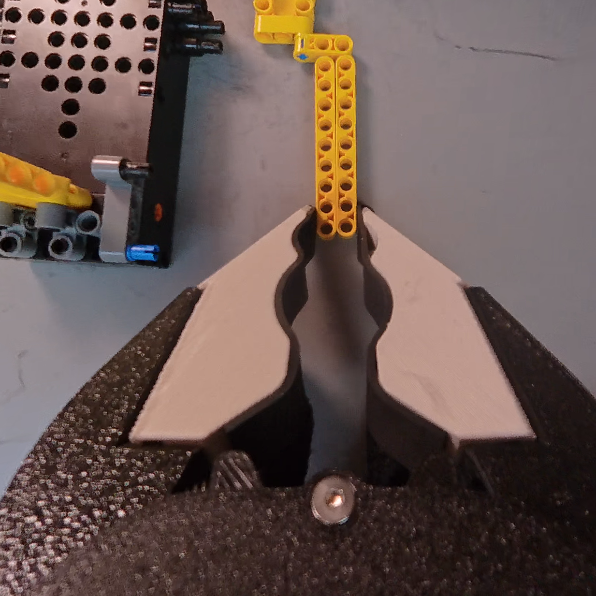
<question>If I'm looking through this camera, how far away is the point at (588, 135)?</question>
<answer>about 13.7 cm</answer>
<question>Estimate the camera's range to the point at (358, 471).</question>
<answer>about 15.3 cm</answer>
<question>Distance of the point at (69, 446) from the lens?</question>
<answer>about 7.0 cm</answer>
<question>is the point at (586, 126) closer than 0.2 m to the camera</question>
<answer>yes</answer>
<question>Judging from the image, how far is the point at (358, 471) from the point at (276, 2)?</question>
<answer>about 18.7 cm</answer>
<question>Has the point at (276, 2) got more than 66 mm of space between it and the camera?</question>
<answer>yes</answer>
